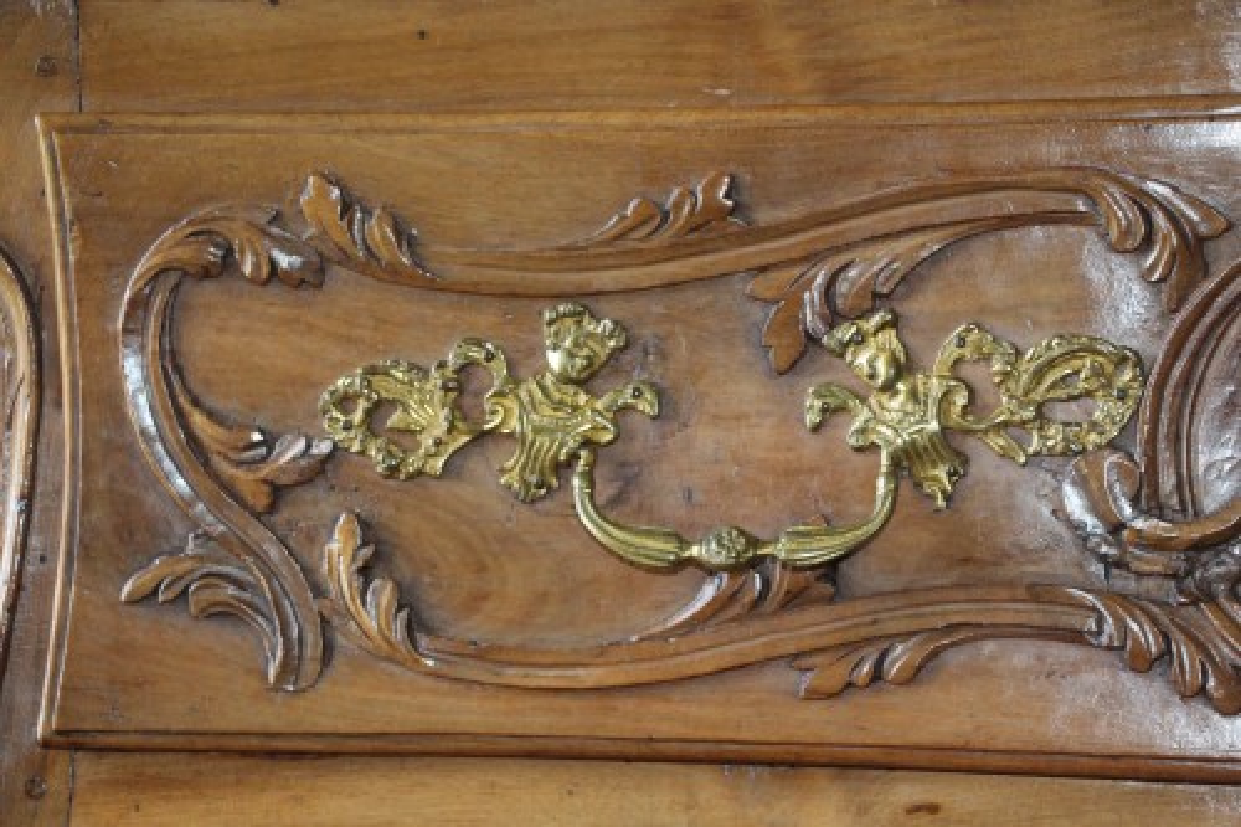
Query: What is the distance between the camera and the gold metal ornament at pixel (505, 406), in millimeters?
Result: 825
Query: In three-dimensional space, how far apart are the gilded cherub head at pixel (869, 348) and the gold metal ornament at pixel (505, 406), in millimeters?
Result: 111
Query: Depth of the gilded cherub head at pixel (869, 348) from the viewer, in millimeters?
Result: 811
Query: Calculate the distance from the surface at (1224, 371) to the surface at (1202, 532). [millimeters]
Result: 49
Query: distance from camera to the surface at (909, 207), in millimeters?
Result: 811
Query: Depth reading at the surface at (1202, 532), in millimeters?
Result: 789
